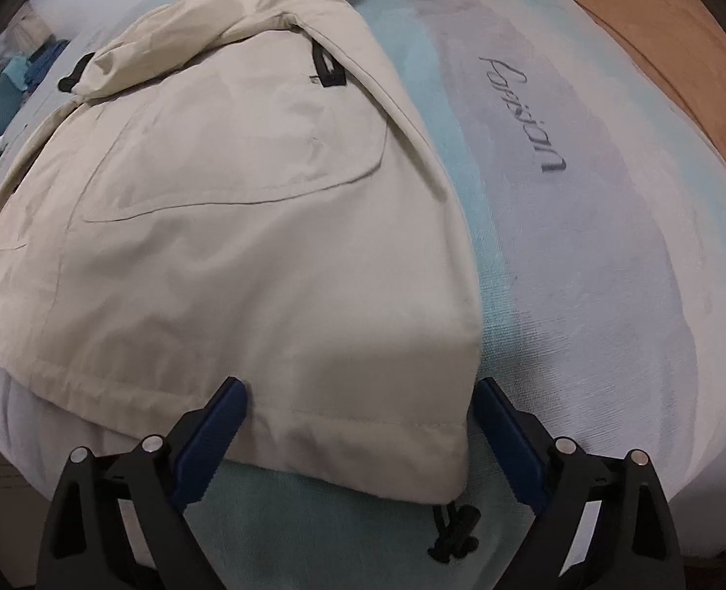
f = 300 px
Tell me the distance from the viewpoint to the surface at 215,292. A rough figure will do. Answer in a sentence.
I'd say 0.11 m.

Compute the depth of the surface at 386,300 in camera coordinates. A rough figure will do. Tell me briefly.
Roughly 0.10 m.

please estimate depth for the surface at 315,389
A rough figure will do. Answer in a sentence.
I'd say 0.10 m.

